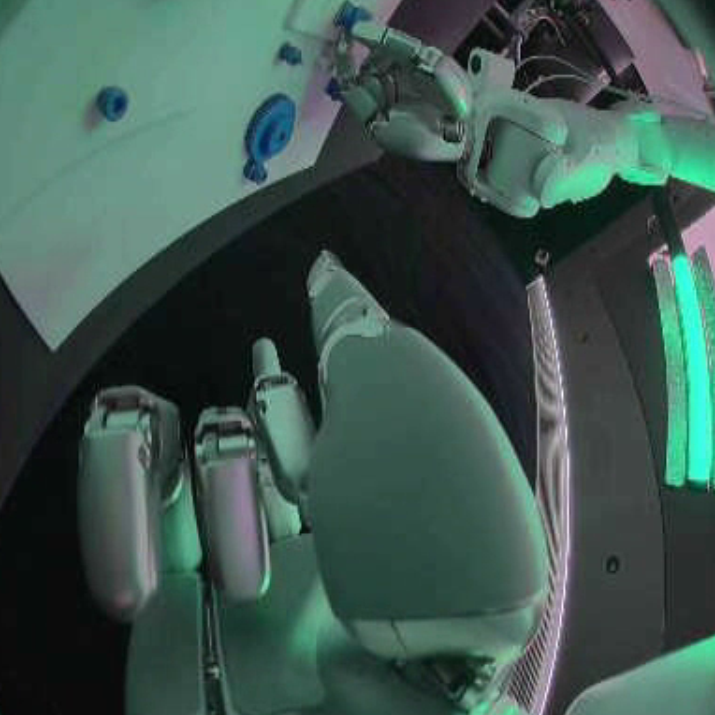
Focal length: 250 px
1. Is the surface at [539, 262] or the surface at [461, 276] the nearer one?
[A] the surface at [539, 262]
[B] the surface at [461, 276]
[B]
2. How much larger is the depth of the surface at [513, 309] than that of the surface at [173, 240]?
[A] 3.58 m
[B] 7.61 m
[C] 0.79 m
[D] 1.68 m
[D]
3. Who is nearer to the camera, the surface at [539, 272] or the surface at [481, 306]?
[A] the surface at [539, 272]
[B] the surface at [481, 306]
[B]
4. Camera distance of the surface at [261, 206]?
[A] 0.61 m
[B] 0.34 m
[B]
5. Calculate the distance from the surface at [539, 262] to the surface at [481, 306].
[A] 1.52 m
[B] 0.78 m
[A]
